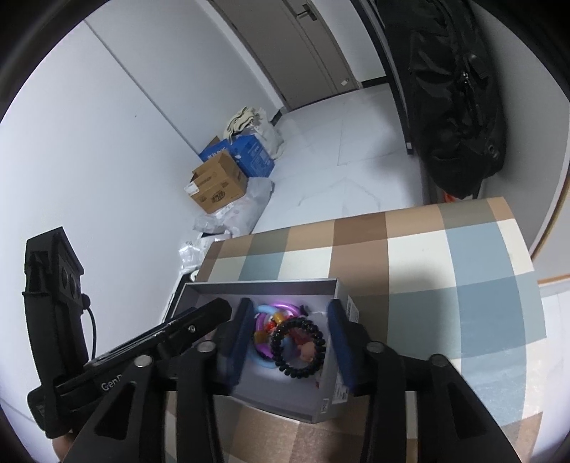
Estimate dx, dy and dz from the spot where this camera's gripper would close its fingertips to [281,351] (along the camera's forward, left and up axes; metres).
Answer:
(0.040, 0.009, -0.050)

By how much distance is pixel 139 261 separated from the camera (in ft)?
2.744

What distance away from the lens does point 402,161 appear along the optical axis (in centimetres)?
85.5

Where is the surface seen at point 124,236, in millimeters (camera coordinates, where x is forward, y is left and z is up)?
(776, 746, 50)

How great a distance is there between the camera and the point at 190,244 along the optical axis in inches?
39.75

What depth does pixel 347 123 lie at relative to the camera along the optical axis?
1305mm

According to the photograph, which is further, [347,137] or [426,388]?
[347,137]

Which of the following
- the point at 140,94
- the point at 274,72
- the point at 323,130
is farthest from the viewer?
the point at 274,72

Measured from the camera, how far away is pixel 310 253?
0.823ft

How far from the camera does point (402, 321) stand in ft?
0.513

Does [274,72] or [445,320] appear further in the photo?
[274,72]

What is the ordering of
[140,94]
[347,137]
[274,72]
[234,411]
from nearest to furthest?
[234,411]
[140,94]
[347,137]
[274,72]

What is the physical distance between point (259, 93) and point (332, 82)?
74.1cm

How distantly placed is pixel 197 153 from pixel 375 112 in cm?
122.4

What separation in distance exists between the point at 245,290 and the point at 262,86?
2.410 m

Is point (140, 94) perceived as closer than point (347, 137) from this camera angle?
Yes

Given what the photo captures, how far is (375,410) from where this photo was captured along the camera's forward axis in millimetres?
44

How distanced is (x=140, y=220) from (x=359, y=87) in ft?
7.177

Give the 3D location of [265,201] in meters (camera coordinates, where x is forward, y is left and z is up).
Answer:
(1.124, 0.133, 0.242)

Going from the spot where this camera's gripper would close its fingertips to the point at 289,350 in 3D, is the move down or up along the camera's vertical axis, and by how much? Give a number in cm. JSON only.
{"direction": "down", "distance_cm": 5.0}

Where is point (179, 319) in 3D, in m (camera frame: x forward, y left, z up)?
(0.116, 0.068, -0.044)

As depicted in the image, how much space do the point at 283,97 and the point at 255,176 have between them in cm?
141.7

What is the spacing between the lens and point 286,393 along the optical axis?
0.531ft

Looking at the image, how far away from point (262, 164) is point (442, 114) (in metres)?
1.157

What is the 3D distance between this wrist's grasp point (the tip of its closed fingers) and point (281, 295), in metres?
0.059

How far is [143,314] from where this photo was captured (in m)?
0.816

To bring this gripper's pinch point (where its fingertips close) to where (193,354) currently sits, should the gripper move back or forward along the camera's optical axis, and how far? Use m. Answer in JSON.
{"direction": "back", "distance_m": 0.060}
